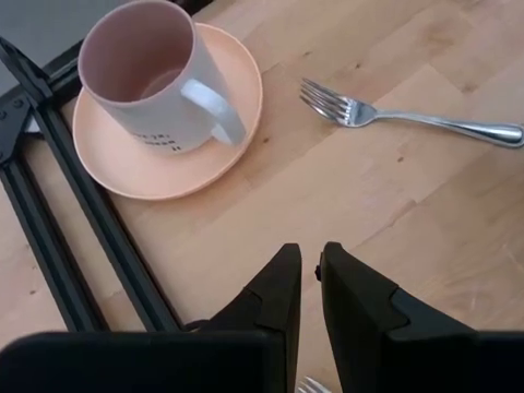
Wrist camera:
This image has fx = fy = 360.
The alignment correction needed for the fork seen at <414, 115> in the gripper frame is 11.1 cm right and 2.1 cm up.
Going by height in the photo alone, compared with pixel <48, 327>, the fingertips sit higher.
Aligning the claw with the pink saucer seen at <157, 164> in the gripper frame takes 11.8 cm left and 2.5 cm down.
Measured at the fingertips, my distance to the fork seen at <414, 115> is 24.3 cm.
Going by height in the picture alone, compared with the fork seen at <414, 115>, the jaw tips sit lower.
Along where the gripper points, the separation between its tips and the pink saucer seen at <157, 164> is 22.2 cm.
